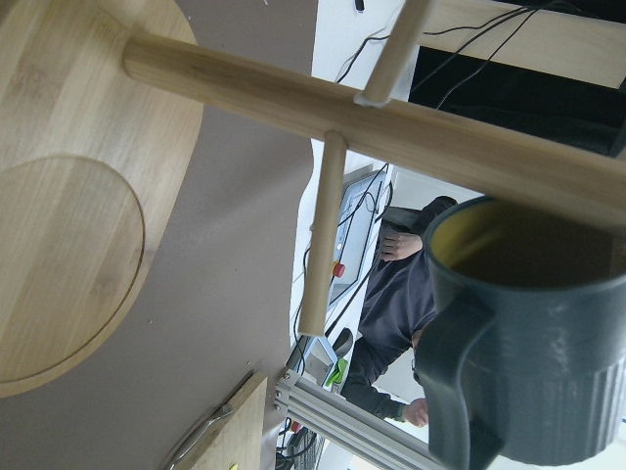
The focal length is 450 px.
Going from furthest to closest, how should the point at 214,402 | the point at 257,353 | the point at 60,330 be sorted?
1. the point at 257,353
2. the point at 214,402
3. the point at 60,330

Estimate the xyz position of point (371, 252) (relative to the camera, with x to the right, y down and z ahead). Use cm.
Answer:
(16.2, 4.0, 127.8)

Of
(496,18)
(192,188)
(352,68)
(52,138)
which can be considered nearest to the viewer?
(52,138)

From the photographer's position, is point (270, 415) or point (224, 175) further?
point (270, 415)

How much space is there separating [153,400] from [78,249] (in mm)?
184

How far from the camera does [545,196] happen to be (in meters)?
0.15

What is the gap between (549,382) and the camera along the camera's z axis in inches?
6.37

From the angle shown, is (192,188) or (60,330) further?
(192,188)

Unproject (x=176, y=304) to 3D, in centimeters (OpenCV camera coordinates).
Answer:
(-10.5, 5.1, 35.0)

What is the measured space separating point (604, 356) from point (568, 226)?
0.05 metres

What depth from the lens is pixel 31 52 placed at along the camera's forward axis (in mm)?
180

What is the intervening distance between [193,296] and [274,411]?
1.175ft

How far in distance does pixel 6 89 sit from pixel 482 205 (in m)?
0.19

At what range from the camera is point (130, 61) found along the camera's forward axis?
21.6 cm

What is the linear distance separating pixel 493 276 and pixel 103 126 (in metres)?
0.20

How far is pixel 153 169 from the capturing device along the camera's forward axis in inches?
10.40

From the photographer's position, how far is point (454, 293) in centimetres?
15.9

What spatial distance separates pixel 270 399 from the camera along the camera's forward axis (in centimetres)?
62.0

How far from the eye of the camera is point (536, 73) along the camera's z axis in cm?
116.0

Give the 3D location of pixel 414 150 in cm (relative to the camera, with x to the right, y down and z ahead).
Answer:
(3.7, -3.2, 16.8)

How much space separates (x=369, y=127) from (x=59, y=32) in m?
0.13

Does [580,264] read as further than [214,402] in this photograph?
No

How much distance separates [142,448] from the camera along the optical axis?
15.12 inches
